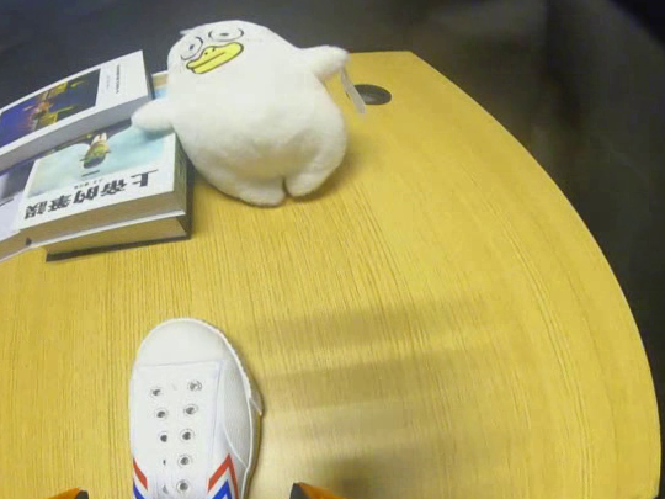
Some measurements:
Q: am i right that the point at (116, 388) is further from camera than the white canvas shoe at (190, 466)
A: Yes
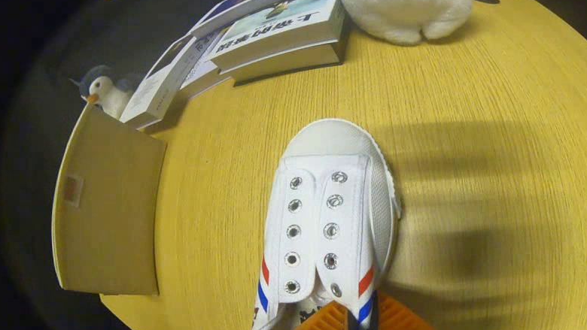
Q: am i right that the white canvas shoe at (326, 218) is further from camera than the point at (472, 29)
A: No
